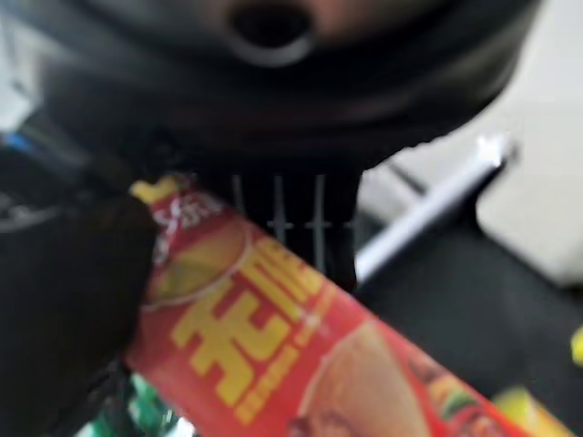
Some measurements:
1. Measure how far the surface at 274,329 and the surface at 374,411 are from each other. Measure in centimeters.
3.2 cm
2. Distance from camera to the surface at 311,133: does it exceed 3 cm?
yes
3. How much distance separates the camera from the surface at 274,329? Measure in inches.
2.9 in
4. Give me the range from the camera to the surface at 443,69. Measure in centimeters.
4.9 cm
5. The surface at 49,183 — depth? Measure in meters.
0.054 m
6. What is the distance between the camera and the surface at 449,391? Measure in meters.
0.071 m
